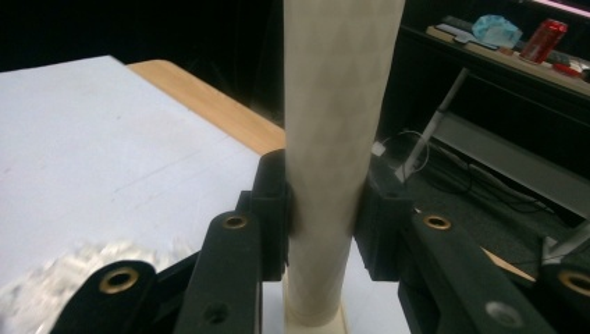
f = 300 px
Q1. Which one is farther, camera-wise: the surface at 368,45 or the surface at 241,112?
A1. surface at 241,112

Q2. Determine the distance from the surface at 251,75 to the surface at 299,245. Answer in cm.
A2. 141.2

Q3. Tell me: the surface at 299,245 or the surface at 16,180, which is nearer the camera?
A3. surface at 299,245

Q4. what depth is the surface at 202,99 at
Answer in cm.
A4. 48.0

